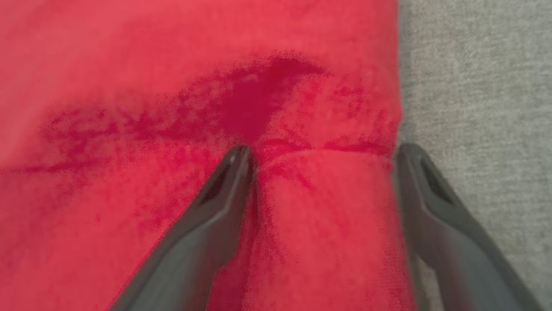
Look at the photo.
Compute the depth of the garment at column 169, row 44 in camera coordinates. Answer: around 9.6 cm
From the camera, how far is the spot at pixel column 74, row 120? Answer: around 9.9 cm
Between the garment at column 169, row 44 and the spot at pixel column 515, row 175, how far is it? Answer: around 9.1 cm
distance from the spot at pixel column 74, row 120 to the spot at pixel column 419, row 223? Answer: around 8.9 cm
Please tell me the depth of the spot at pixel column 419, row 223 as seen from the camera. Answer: around 8.1 cm
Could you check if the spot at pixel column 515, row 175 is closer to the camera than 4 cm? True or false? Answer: false
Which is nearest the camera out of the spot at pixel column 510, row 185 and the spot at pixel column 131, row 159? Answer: the spot at pixel column 510, row 185
